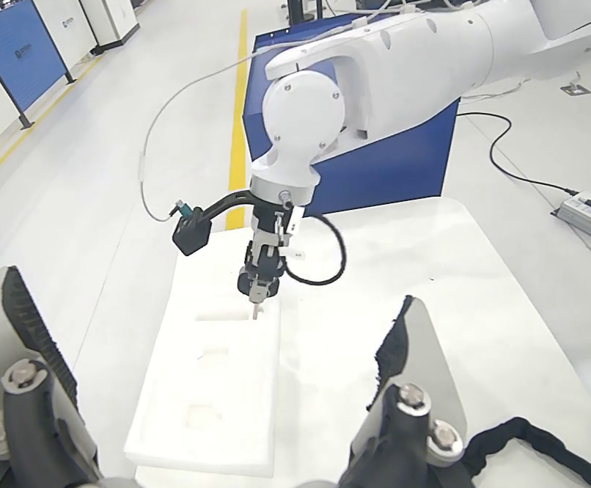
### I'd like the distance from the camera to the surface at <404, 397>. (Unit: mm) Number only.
88

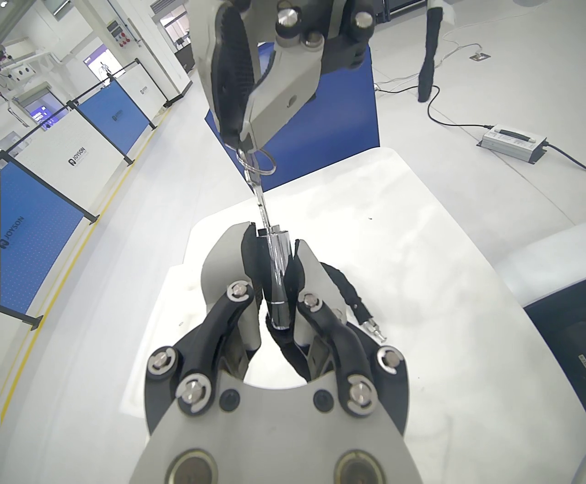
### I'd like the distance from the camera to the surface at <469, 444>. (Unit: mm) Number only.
206

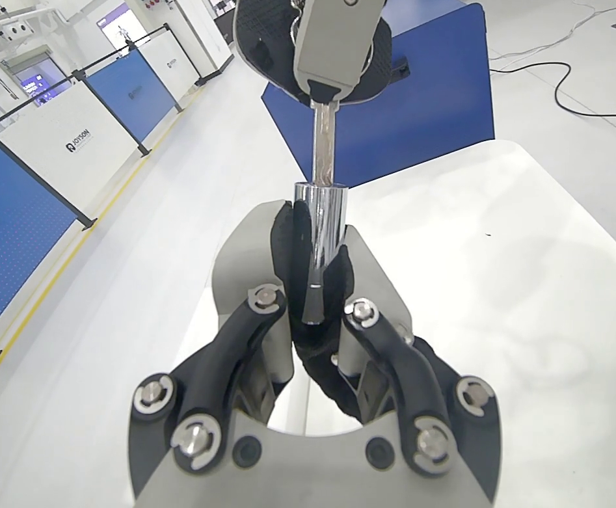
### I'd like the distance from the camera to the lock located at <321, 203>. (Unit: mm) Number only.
110

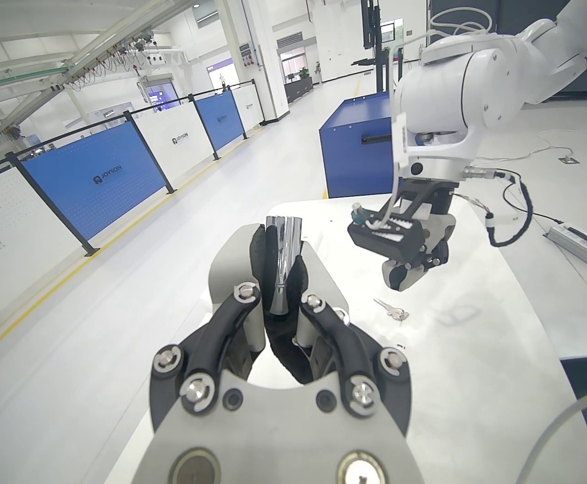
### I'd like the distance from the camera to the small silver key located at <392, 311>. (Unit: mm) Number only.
381

